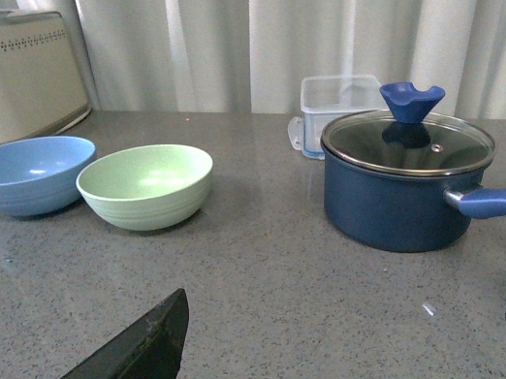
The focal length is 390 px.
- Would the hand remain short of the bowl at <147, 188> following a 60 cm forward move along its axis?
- No.
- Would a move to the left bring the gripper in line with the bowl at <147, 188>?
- Yes.
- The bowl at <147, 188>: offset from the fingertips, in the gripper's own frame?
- Left: 20.4 cm, then down: 13.8 cm, then forward: 34.1 cm.
